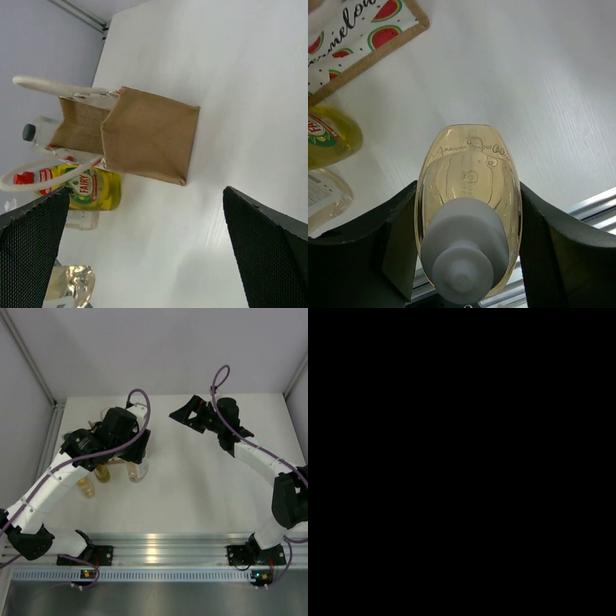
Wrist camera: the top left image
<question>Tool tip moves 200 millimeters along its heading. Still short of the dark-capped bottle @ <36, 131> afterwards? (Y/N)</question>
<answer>Y</answer>
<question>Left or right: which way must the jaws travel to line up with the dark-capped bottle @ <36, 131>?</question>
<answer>left</answer>
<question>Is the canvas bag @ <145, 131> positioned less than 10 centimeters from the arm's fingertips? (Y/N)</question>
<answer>N</answer>
